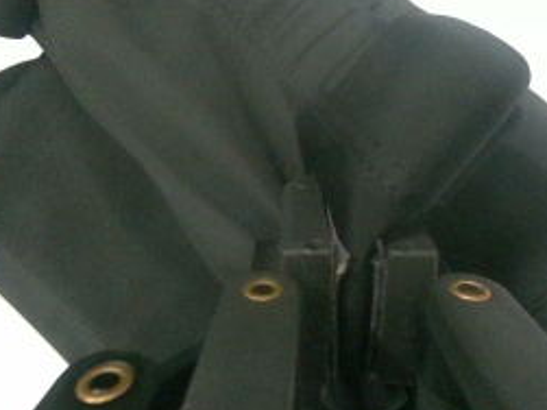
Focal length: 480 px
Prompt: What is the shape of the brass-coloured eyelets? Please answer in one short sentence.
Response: The eyelets are ring-shaped.

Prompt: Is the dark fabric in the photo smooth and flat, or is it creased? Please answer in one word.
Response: Creased

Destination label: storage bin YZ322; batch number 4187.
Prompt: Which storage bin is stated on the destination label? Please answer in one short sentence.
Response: The stated storage bin is YZ322.

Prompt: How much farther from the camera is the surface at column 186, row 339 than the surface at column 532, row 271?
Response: By about 2.1 cm.

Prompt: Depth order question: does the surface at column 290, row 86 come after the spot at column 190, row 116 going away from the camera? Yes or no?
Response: No

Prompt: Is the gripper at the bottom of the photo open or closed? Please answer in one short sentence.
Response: The gripper appears to be partly open, with a gap between its two jaws.

